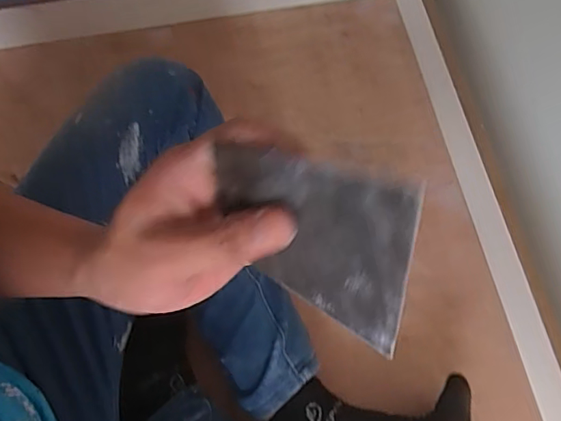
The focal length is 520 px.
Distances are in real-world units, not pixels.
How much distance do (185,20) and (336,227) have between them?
27.95 inches

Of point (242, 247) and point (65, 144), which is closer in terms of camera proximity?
point (242, 247)

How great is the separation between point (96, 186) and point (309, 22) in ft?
1.555

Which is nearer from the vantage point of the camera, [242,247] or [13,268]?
[242,247]

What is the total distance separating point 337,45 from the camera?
2.703 feet

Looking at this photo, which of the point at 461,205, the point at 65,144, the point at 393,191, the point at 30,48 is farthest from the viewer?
the point at 30,48

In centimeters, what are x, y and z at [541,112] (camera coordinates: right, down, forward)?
(53.2, -20.0, 109.7)

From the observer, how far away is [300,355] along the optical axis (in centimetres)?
56.0

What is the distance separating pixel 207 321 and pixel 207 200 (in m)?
0.331

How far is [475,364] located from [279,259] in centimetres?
45.5

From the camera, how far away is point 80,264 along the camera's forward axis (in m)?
0.280

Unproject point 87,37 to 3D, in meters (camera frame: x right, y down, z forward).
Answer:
(-0.308, -0.277, 0.820)

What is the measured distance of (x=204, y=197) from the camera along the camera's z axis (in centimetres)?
25.3

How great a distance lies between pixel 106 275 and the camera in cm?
26.4

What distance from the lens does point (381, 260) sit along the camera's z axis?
0.215 meters

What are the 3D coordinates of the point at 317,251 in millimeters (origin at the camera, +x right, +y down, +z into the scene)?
(17, 18, 237)

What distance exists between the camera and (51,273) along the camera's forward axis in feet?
1.008

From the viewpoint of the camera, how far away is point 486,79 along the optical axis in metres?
1.042

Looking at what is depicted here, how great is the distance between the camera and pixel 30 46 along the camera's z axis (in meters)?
0.815

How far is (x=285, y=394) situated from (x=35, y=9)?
2.167 feet

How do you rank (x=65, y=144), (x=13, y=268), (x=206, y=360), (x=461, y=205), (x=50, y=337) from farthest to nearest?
(x=461, y=205), (x=206, y=360), (x=65, y=144), (x=50, y=337), (x=13, y=268)

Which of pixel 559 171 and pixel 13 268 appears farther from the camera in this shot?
pixel 559 171

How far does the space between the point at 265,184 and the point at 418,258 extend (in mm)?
468
